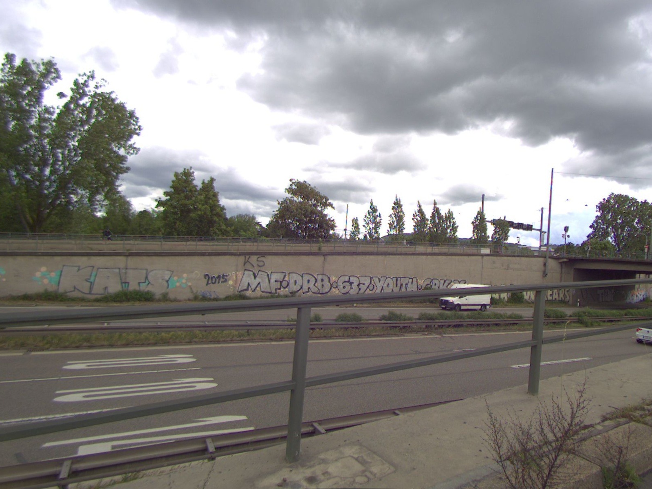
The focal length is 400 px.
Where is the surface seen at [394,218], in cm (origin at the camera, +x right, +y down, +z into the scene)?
(964, -354, 5541)

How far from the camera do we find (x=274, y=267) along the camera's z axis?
3546cm

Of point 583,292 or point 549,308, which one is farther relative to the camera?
point 583,292

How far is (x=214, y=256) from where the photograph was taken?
33.1 m

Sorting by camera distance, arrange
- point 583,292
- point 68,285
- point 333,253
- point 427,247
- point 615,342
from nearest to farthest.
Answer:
point 615,342, point 68,285, point 333,253, point 427,247, point 583,292

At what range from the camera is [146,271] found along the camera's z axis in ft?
101

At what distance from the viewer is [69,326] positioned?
643 inches

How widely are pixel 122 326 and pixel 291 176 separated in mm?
32062

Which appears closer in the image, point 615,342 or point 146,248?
point 615,342

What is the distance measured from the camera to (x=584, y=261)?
5547 cm

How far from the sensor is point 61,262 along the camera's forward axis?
28588 millimetres

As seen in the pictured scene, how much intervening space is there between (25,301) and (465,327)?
1079 inches

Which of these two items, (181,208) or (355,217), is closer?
(181,208)

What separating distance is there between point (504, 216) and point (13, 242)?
2526 inches

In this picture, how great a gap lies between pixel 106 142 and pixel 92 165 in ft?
8.38

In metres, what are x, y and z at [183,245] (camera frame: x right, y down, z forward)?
(-13.20, 0.14, 38.27)

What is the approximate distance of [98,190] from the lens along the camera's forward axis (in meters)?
42.3

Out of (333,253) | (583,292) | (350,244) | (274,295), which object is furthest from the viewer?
(583,292)

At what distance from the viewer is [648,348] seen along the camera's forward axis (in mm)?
21760

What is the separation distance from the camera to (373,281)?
133ft

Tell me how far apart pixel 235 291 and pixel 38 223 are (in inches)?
922

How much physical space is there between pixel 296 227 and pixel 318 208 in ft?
12.6

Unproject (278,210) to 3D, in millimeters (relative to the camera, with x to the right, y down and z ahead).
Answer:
(-5262, -3683, 45885)
